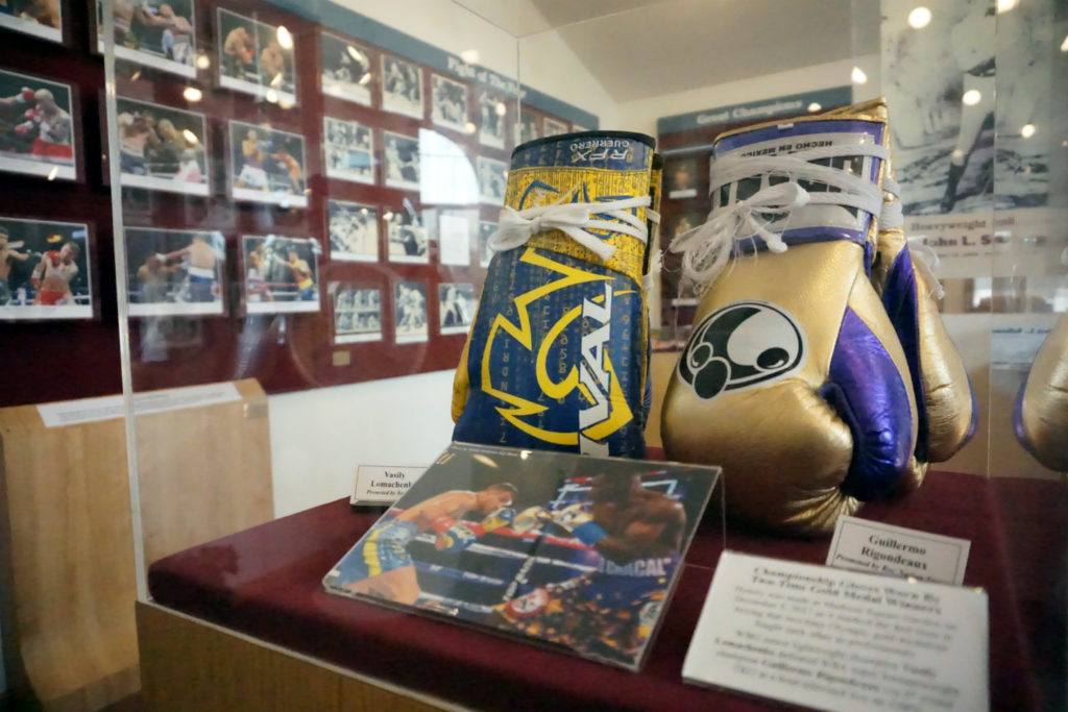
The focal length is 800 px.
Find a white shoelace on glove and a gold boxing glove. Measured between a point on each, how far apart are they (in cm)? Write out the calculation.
White shoelace on glove: at (770, 205), depth ≈ 57.5 cm
Gold boxing glove: at (793, 328), depth ≈ 52.6 cm
Difference across the image ≈ 9.1 cm
Depth difference = 57.5 − 52.6 = 4.9 cm
Total distance = √(difference across the image² + depth difference²) = √(9.1² + 4.9²) = 10.3 cm
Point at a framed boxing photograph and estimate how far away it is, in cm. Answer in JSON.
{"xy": [534, 546], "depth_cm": 46.3}
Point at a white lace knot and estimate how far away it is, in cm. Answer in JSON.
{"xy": [571, 223], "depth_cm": 62.1}
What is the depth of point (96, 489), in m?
0.91
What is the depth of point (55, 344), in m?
0.91
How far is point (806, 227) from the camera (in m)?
0.57
